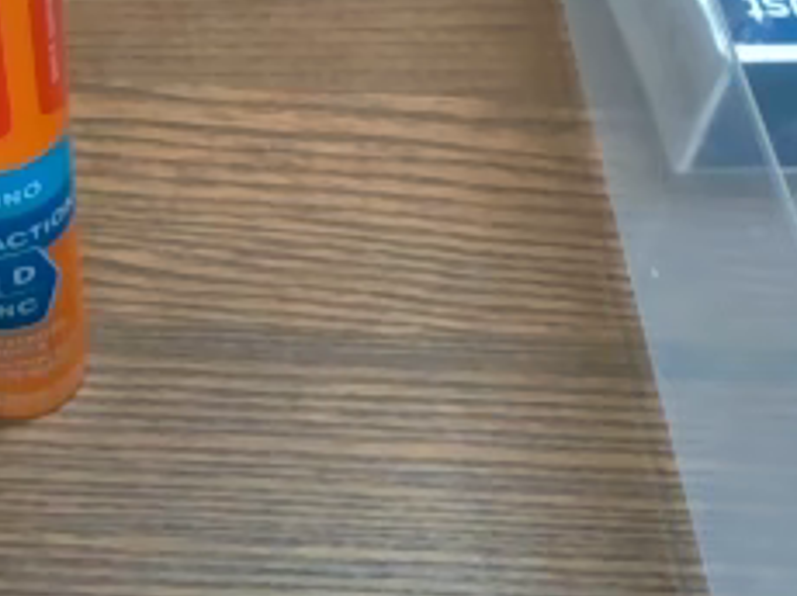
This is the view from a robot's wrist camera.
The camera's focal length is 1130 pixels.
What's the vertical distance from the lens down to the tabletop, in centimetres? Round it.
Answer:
19
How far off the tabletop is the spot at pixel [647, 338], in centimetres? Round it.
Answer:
0
